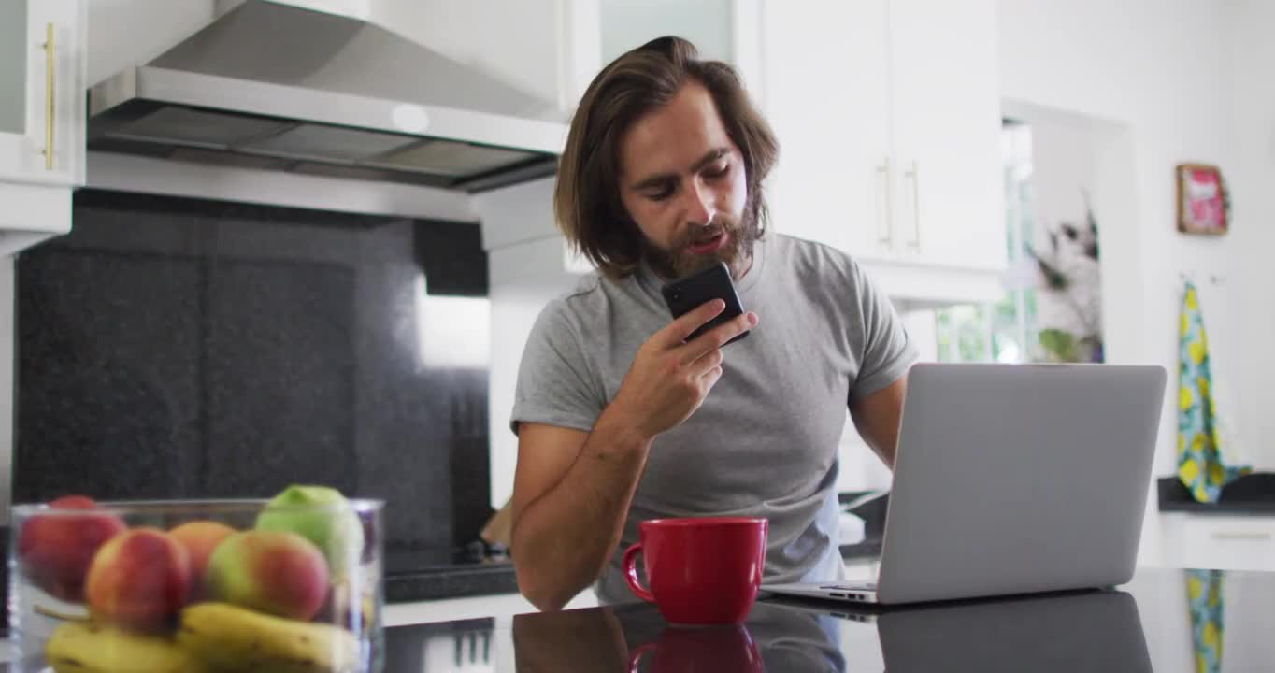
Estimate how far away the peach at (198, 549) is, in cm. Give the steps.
Edge pixels: (233, 527), (195, 577)
Real span ≈ 2.6 cm
Span in pixels = √((233 - 195)² + (577 - 527)²) = 63 px
Focal length ≈ 1280 px
Distance = focal length · real span / span in pixels = 1280 · 2.6 / 63 = 52.8 cm
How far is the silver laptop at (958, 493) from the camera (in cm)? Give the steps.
Edge pixels: (762, 587), (1124, 584)
Real span ≈ 30.4 cm
Span in pixels = √((1124 - 762)² + (587 - 584)²) = 362 px
Distance = focal length · real span / span in pixels = 1280 · 30.4 / 362 = 107.5 cm
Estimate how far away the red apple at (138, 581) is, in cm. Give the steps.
Edge pixels: (84, 581), (192, 581)
Real span ≈ 4.4 cm
Span in pixels = 192 - 84 = 108 px
Distance = focal length · real span / span in pixels = 1280 · 4.4 / 108 = 52.1 cm
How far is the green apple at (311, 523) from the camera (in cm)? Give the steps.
Edge pixels: (267, 501), (361, 557)
Real span ≈ 4.8 cm
Span in pixels = √((361 - 267)² + (557 - 501)²) = 109 px
Distance = focal length · real span / span in pixels = 1280 · 4.8 / 109 = 56.4 cm
